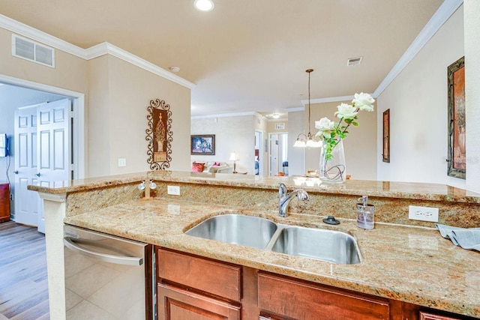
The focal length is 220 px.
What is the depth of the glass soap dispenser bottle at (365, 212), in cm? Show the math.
Edges: (365, 195), (365, 229)
True size ≈ 17.2 cm
Apparent size = 229 − 195 = 34 px
Depth = focal length × true size / apparent size = 220 × 17.2 / 34 = 111.3 cm
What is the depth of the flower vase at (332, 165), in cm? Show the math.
Edges: (340, 140), (340, 184)
True size ≈ 29.7 cm
Apparent size = 184 − 140 = 44 px
Depth = focal length × true size / apparent size = 220 × 29.7 / 44 = 148.5 cm
